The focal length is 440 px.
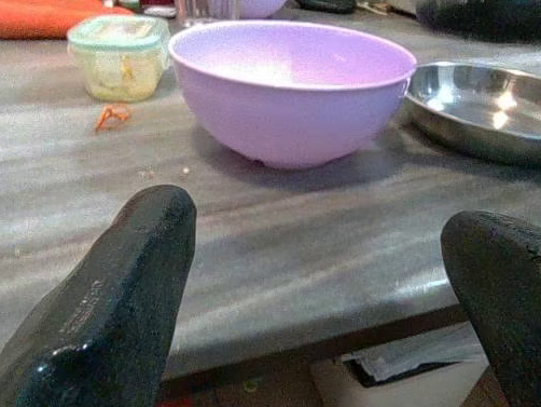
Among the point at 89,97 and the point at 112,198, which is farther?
the point at 89,97

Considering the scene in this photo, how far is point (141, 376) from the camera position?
69mm

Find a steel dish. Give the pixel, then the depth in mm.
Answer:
(512, 110), 330 mm

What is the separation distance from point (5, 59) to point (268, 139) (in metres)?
0.313

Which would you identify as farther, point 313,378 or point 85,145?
point 313,378

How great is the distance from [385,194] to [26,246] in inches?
7.01

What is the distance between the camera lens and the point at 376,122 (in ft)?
0.747

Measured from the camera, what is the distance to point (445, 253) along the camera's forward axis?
4.01 inches

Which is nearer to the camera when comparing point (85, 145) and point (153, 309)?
point (153, 309)

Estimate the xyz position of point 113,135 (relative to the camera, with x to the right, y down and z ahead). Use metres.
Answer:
(-0.102, -0.044, 0.288)

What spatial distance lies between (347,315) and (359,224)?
59mm

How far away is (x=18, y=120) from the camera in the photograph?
302 millimetres

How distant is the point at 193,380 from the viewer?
0.158 meters

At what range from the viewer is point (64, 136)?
0.931ft

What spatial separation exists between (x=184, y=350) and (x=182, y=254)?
7.8 cm

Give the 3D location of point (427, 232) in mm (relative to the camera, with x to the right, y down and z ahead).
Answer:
(79, 15, 215)

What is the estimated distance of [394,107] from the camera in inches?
9.15

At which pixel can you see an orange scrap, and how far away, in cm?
(111, 119), 30.8 cm

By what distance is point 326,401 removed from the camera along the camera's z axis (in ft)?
2.849
